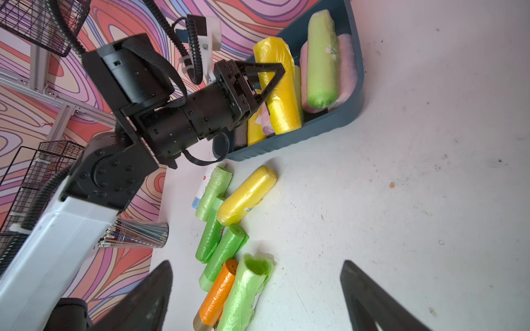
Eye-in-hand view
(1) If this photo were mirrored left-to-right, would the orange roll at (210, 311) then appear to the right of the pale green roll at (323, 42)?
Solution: yes
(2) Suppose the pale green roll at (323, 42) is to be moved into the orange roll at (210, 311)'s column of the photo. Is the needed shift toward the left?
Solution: yes
